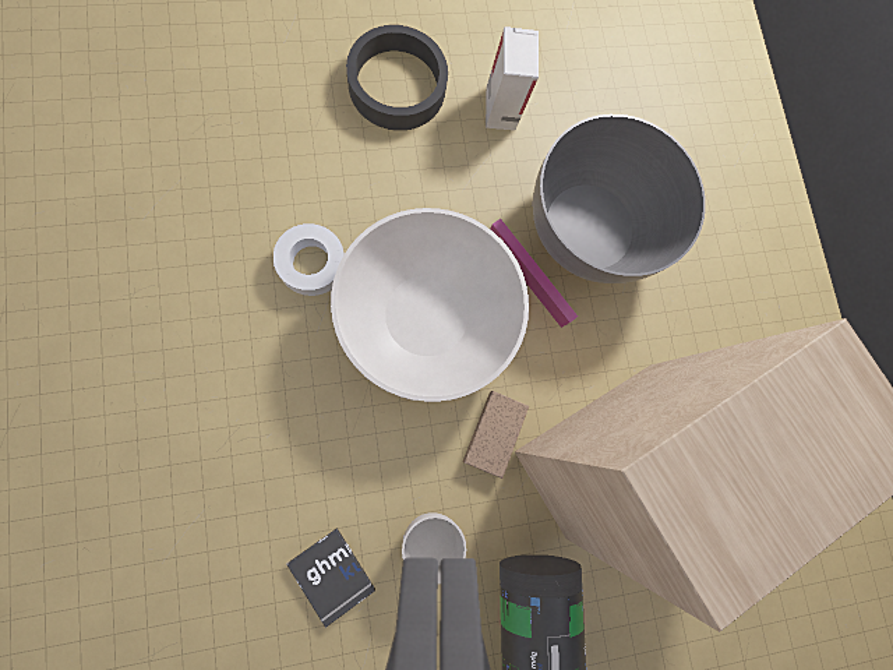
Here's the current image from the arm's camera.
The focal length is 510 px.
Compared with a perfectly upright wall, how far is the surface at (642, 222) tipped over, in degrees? 40 degrees
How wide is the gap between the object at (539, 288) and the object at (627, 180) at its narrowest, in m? 0.014 m
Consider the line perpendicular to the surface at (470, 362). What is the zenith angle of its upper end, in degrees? 38 degrees
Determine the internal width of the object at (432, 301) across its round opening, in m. 0.147 m
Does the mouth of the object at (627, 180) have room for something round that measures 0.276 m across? no
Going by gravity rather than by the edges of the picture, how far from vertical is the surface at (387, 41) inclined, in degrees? 1 degree
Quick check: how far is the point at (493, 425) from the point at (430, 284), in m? 0.134 m
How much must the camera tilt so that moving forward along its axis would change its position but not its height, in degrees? 78 degrees
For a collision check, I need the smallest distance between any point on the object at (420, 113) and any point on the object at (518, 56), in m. 0.040 m
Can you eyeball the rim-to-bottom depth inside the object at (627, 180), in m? 0.071 m
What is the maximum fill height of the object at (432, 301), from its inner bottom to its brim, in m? 0.050 m
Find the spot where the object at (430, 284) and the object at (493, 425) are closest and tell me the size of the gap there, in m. 0.021 m
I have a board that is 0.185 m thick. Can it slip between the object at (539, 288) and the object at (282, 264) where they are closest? no
